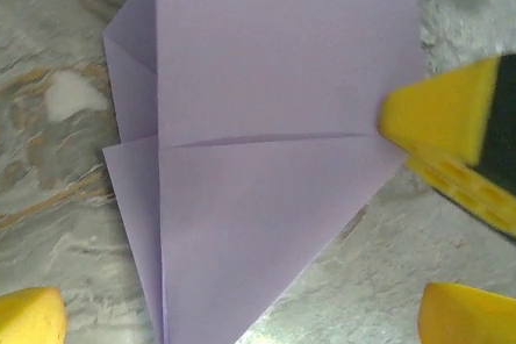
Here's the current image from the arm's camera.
the paper seen at (274,35) forward separation from fingertips along the approach axis (inches) = 3.1
the paper seen at (274,35) left/right of gripper = right
the paper seen at (274,35) offset above or below gripper aim (wrist camera) (inches; count down as positive) = -1.5
